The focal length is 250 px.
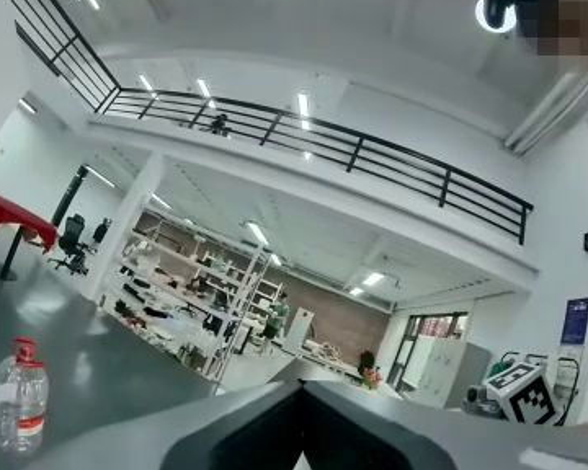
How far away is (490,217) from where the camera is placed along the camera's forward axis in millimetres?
2933

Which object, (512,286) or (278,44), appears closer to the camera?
(512,286)

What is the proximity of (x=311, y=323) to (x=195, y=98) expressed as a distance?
6.483 meters

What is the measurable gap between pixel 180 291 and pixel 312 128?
297.0 centimetres

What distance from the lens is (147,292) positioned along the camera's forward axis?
3.213 meters

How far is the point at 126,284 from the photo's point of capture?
131.31 inches

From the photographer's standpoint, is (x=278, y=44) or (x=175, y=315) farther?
(x=278, y=44)

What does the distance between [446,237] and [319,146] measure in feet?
6.740

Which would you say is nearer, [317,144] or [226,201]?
[317,144]

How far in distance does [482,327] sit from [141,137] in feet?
20.219

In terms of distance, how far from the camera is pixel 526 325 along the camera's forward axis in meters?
2.169

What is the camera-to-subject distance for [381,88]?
151.62 inches

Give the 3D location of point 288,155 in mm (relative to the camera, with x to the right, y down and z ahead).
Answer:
(-73, -987, 3054)

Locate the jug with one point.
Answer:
[22, 397]

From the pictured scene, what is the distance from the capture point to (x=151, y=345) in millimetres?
2725

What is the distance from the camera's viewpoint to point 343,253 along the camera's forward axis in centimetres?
508.0

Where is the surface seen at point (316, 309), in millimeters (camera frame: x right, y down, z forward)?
(675, 2286, 7387)

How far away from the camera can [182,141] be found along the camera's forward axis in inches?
135.69
